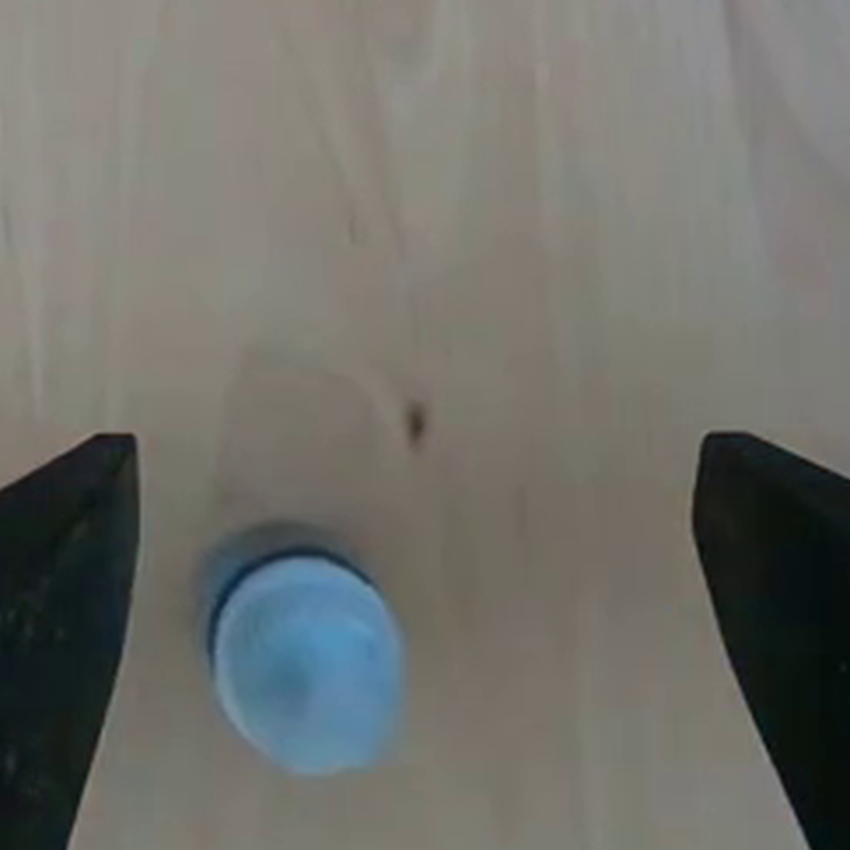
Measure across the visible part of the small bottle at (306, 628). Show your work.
True span ≈ 2.2 cm
Edge pixels: (306, 543), (306, 774)
Apparent span = 774 − 543 = 231 px
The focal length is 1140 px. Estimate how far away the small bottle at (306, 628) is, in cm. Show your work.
Distance = focal length × true span / apparent span = 1140 × 2.2 / 231 = 10.9 cm
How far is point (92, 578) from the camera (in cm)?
9.0
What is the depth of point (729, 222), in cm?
15.2
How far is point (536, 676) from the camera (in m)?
0.145
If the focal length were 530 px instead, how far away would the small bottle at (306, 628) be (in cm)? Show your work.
Distance = focal length × true span / apparent span = 530 × 2.2 / 231 = 5.0 cm
